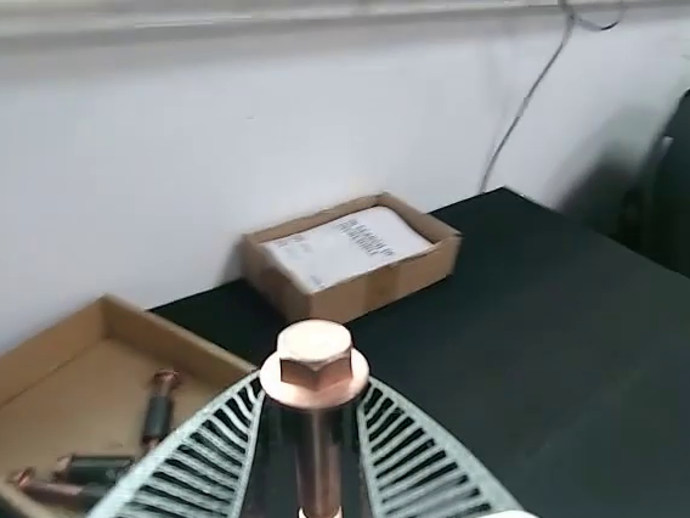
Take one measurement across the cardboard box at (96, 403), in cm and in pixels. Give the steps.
Actual size ≈ 11.4 cm
Edge pixels: (38, 335), (138, 451)
Size in pixels = √((138 - 38)² + (451 - 335)²) = 153 px
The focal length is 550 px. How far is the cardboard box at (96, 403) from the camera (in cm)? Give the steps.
Depth = focal length · actual size / size in pixels = 550 · 11.4 / 153 = 41.0 cm
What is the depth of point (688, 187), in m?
0.75
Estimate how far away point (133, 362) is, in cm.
43.2
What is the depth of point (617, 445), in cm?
43.2
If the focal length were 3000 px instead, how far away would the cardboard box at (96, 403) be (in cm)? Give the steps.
Depth = focal length · actual size / size in pixels = 3000 · 11.4 / 153 = 223.5 cm
